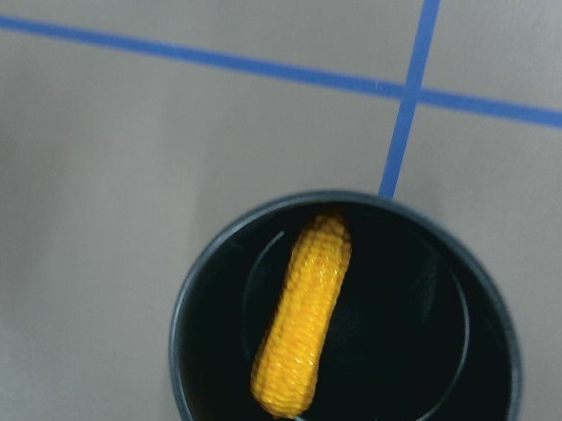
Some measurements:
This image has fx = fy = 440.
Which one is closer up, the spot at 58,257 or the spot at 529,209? The spot at 529,209
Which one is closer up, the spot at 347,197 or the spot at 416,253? The spot at 347,197
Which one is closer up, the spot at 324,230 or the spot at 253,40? The spot at 324,230
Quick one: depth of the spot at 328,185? 29.7 cm
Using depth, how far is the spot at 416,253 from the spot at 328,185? 7.2 cm
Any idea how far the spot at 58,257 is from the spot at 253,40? 22.6 cm
